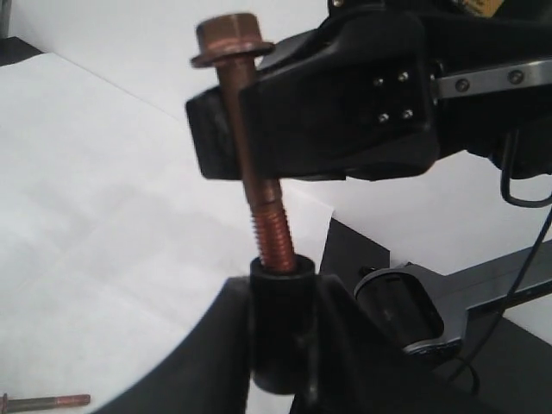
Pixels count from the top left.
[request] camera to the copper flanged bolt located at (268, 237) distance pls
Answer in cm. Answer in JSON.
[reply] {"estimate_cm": 10.9}
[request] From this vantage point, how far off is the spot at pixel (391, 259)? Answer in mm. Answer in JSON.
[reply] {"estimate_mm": 822}
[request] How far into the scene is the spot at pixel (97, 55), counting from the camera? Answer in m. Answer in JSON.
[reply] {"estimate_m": 0.743}
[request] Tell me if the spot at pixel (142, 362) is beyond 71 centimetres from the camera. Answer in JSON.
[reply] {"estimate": false}
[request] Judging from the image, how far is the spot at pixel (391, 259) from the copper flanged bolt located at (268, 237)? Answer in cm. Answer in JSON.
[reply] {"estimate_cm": 76.0}
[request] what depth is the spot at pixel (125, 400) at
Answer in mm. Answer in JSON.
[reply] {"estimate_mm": 64}
